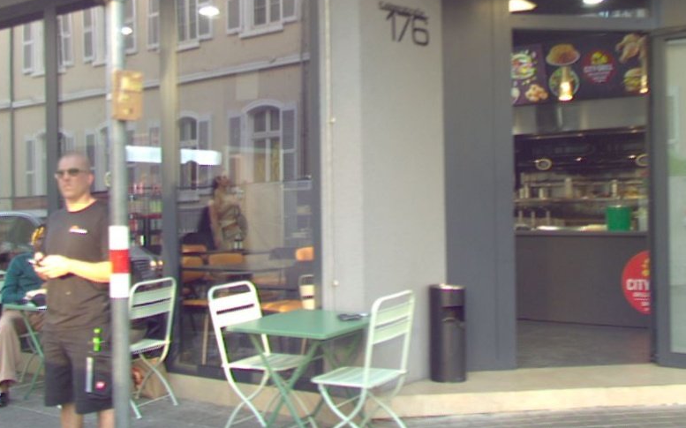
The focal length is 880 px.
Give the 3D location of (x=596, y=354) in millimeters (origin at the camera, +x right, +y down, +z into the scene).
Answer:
(2378, 1282, 8381)

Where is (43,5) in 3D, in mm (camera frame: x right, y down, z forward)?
(-2460, -1661, 7136)

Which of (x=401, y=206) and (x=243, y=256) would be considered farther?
(x=243, y=256)

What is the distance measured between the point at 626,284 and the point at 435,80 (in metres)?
3.50

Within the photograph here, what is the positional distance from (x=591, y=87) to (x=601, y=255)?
241 cm

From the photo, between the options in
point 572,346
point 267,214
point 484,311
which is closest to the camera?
point 484,311

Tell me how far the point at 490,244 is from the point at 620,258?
284 cm

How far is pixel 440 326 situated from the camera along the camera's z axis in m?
5.59

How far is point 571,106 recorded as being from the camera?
1043 cm

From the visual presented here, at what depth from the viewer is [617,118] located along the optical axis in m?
10.1

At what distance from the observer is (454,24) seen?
19.9ft

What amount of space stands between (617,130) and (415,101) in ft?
19.7

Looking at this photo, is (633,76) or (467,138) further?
(633,76)

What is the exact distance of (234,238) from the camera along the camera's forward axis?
7.88 meters

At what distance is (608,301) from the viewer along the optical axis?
852cm

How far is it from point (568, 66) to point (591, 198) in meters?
1.66

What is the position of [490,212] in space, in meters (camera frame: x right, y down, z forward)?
(1.02, -0.01, 6.15)

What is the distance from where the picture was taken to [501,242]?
20.1 ft

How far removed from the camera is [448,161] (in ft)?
19.9

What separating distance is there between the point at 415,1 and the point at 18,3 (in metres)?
3.52

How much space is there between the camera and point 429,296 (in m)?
5.84

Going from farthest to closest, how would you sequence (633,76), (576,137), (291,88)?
(291,88), (576,137), (633,76)

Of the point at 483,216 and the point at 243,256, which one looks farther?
the point at 243,256
